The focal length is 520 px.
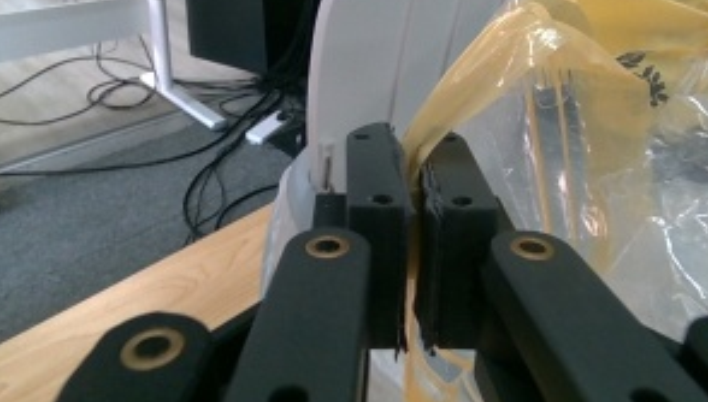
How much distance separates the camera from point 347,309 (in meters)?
0.07

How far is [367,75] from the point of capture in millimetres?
220

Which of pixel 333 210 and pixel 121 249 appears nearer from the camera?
pixel 333 210

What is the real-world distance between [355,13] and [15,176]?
169.4 cm

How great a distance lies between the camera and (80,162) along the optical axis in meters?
1.65

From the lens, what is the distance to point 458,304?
0.290ft

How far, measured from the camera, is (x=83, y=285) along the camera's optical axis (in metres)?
1.27

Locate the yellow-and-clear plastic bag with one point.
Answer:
(627, 104)

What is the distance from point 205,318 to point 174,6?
89.61 inches

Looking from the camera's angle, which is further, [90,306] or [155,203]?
[155,203]

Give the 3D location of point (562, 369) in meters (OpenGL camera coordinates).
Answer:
(0.022, -0.018, -0.056)

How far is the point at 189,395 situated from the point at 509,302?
41mm

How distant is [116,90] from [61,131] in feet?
1.10

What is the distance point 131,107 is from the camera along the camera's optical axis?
76.36 inches

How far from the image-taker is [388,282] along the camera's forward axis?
0.09m

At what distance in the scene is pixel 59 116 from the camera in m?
1.84

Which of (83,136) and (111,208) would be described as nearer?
(111,208)

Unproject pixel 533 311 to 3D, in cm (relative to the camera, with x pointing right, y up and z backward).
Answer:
(2.2, -1.4, -6.4)
